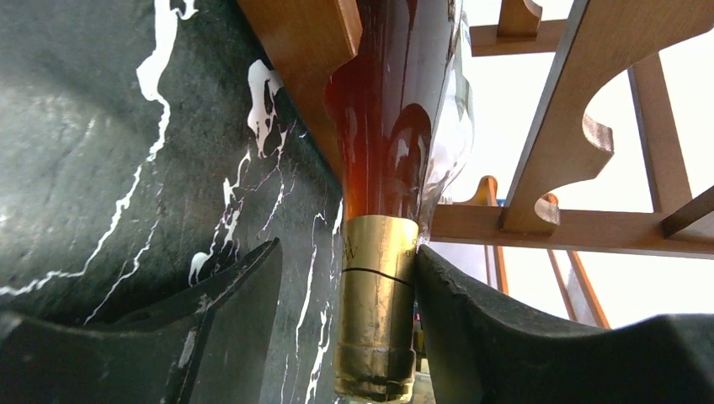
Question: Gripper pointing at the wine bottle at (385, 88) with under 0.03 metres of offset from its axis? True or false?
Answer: false

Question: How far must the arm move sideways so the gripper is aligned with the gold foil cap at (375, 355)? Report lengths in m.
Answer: 0.011 metres to the right

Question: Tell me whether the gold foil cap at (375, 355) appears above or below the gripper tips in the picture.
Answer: below

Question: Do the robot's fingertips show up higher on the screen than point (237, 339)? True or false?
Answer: true

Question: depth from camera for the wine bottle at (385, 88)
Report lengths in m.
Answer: 0.138 metres

